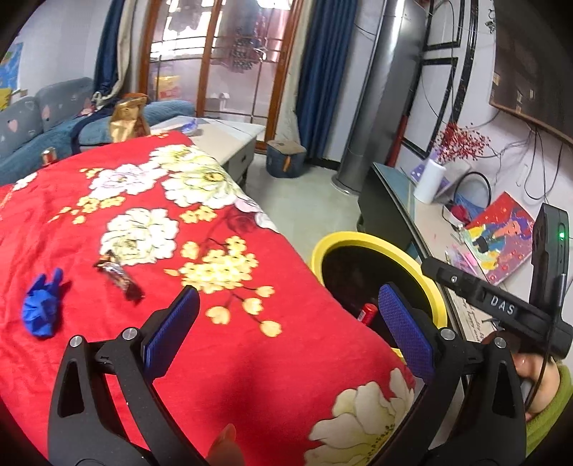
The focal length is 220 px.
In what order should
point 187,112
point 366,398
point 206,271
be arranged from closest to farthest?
point 366,398 < point 206,271 < point 187,112

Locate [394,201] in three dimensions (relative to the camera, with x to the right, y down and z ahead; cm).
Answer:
(46.9, -11.4, 87.4)

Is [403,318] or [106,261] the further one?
[106,261]

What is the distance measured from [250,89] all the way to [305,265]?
223.7 cm

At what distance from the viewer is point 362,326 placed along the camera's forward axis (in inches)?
7.97

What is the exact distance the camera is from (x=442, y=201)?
90.5 cm

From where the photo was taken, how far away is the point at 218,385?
0.431 ft

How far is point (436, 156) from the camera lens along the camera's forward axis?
2.749ft

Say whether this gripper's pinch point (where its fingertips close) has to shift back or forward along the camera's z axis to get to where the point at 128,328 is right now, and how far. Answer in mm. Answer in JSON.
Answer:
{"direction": "back", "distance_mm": 66}

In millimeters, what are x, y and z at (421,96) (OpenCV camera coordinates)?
(1059, -1030, 1253)

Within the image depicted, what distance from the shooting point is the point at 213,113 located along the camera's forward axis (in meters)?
2.087

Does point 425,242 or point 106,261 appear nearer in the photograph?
point 106,261

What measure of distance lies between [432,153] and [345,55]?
111.7 centimetres

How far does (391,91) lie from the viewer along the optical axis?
1275 millimetres

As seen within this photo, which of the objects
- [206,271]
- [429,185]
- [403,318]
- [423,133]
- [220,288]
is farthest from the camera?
[423,133]

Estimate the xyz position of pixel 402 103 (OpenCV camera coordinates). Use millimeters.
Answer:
(920, -983, 1360)

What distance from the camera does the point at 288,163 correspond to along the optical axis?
1675mm

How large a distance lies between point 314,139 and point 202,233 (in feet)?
5.973

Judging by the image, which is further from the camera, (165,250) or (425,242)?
(425,242)

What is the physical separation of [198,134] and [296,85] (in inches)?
38.80

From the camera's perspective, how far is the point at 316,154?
1.977m

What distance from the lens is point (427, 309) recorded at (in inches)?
13.12

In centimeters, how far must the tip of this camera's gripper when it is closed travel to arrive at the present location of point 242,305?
8.4

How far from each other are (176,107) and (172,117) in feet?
0.673

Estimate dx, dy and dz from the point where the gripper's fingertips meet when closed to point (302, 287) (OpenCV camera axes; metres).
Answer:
(0.018, 0.028, 0.097)

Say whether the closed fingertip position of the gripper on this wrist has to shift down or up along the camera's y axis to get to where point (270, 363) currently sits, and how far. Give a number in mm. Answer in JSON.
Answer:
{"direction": "down", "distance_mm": 75}

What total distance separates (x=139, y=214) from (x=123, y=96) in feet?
8.140
